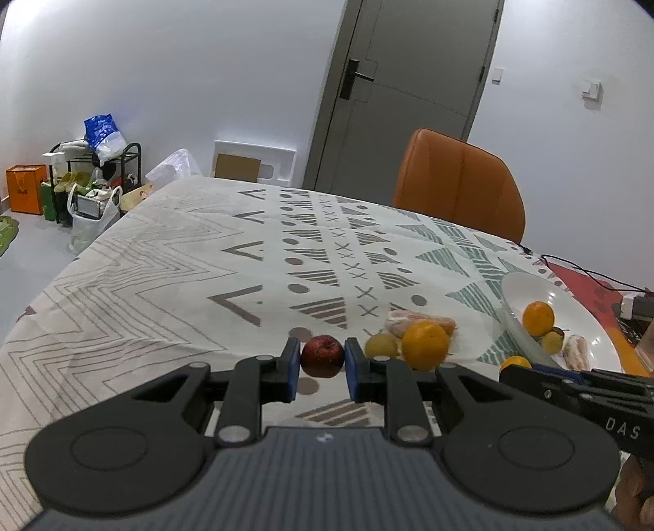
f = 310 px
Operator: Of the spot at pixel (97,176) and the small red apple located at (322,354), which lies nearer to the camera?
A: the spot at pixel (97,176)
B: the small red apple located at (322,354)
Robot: B
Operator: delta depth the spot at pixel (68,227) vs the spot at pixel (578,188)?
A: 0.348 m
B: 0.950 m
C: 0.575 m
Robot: C
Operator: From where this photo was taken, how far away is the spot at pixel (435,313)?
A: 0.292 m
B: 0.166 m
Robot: A
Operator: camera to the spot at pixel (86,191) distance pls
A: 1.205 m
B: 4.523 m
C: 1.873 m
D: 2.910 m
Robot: A
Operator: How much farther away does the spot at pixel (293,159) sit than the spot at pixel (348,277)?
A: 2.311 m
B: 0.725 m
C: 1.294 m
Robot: C
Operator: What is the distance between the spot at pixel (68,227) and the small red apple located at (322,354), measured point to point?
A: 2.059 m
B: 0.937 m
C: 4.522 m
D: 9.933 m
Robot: A
